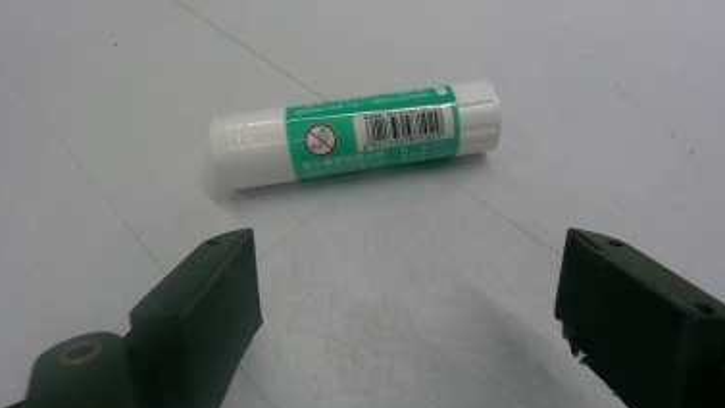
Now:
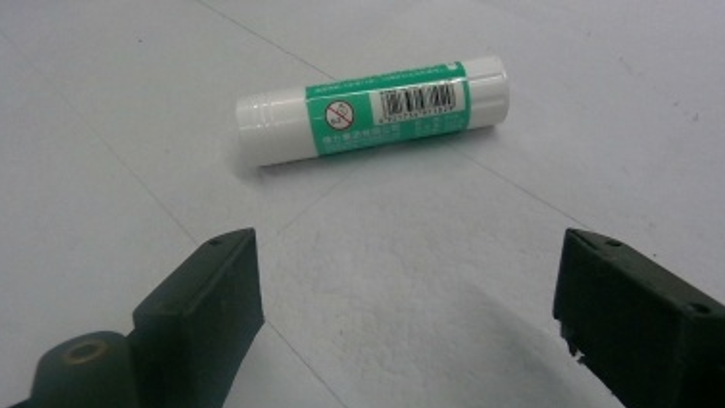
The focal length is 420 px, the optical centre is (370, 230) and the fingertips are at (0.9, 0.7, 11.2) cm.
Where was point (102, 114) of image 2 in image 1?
[71, 124]
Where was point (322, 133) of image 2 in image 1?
[301, 158]
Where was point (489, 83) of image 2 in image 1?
[480, 110]
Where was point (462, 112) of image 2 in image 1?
[451, 139]
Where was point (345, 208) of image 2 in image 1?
[324, 238]
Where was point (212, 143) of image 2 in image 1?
[186, 161]
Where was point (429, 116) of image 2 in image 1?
[416, 143]
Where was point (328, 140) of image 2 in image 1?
[308, 165]
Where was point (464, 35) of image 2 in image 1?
[456, 52]
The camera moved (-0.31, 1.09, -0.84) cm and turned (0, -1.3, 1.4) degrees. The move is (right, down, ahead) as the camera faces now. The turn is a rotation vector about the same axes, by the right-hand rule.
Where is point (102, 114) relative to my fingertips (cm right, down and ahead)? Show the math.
Same point in image 1: (71, 124)
Lens distortion: small
Without the rotation = (71, 124) rotated by (0, 1.3, -1.4) degrees = (83, 133)
Parallax in x = 83 − 102 = -19 px
Pixels from centre = 83 − 370 = -287 px
Depth = (focal length × move right − pixels from centre × move ahead) / parallax = (420 × (-0.31) − (-287) × (-0.84)) / (-19) = (-130.2 − 241.08) / (-19) = -371.28 / (-19) = 19.5 cm
Right of the camera ≈ -12.6 cm
Down from the camera ≈ -5.4 cm
From the fingertips = (right, down, depth) − fingertips = (-12.6, -5.4, 19.5) − (0.9, 0.7, 11.2) = (-13.5, -6.1, 8.3) cm
Would the fingertips close on that exact spot? no
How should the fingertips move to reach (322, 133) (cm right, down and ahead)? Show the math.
Same point in image 1: (301, 158)
Lens distortion: small
Without the rotation = (301, 158) rotated by (0, 1.3, -1.4) degrees = (309, 160)
Parallax in y = 160 − 133 = 27 px
Pixels from centre = 160 − 230 = -70 px
Depth = (focal length × move down − pixels from centre × move ahead) / parallax = (420 × 1.09 − (-70) × (-0.84)) / 27 = (457.8 − 58.8) / 27 = 399 / 27 = 14.8 cm
Right of the camera = (x − centre x) × depth / focal length = (322 − 370) × 14.8 / 420 = -1.7 cm
Down from the camera = (y − centre y) × depth / focal length = (133 − 230) × 14.8 / 420 = -3.4 cm
From the fingertips = (right, down, depth) − fingertips = (-1.7, -3.4, 14.8) − (0.9, 0.7, 11.2) = (-2.6, -4.1, 3.6) cm
Would the fingertips close on that exact spot? no
